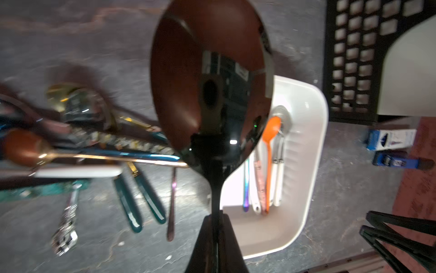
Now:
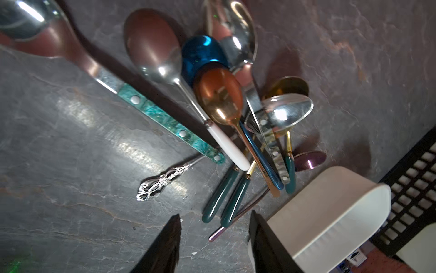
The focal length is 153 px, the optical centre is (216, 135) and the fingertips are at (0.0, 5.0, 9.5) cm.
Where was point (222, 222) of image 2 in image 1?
[158, 221]
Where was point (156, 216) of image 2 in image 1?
[95, 254]
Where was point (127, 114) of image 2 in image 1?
out of view
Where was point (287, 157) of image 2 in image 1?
[152, 133]
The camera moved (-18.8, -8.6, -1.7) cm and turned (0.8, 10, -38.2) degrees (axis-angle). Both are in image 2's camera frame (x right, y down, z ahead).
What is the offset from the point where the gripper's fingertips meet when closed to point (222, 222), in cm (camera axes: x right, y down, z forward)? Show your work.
Match in image 1: (158, 221)
Lens distortion: small
Without the rotation = (158, 221) rotated by (-0.8, -10, 38.2) degrees = (77, 164)
Shift in x = 77 - 222 = -145 px
Pixels from centre = 77 - 216 = -139 px
Depth = (focal length * move right - pixels from centre * move ahead) / shift = (153 * (-18.8) - (-139) * (-1.7)) / (-145) = (-2876.4 - 236.3) / (-145) = -3112.7 / (-145) = 21.5 cm
Right of the camera: about 0.8 cm
Down from the camera: about 11.4 cm
From the fingertips = (right, down, depth) - fingertips = (0.8, 11.4, 21.5) - (0.0, 5.0, 9.5) = (0.8, 6.4, 12.0) cm
Between the fingers? no
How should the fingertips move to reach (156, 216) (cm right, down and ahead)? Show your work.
Match in image 1: (95, 254)
Lens distortion: small
Without the rotation = (95, 254) rotated by (-0.8, -10, 38.2) degrees = (-21, 150)
Shift in x = -21 - 156 = -177 px
Pixels from centre = -21 - 216 = -237 px
Depth = (focal length * move right - pixels from centre * move ahead) / shift = (153 * (-18.8) - (-237) * (-1.7)) / (-177) = (-2876.4 - 402.9) / (-177) = -3279.3 / (-177) = 18.5 cm
Right of the camera: about -7.3 cm
Down from the camera: about 9.2 cm
From the fingertips = (right, down, depth) - fingertips = (-7.3, 9.2, 18.5) - (0.0, 5.0, 9.5) = (-7.3, 4.2, 9.0) cm
Between the fingers? no
